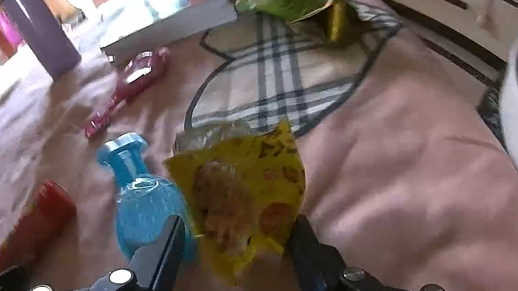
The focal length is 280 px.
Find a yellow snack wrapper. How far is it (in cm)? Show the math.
Position in the image: (241, 187)
Edge pixels: (193, 222), (305, 180)
Apparent size = sqrt((305 - 193)^2 + (222 - 180)^2) = 120 px
Actual size ≈ 4.4 cm
Depth = focal length * actual size / apparent size = 280 * 4.4 / 120 = 10.3 cm
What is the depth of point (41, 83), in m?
0.41
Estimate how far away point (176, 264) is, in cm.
9.3
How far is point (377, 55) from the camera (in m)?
0.17
